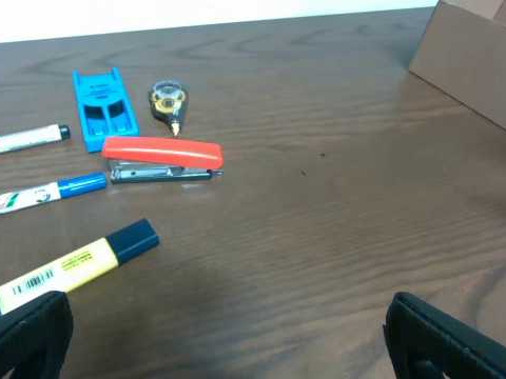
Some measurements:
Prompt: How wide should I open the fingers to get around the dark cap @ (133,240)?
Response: about 3 cm

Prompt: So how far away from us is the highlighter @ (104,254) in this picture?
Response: about 24 cm

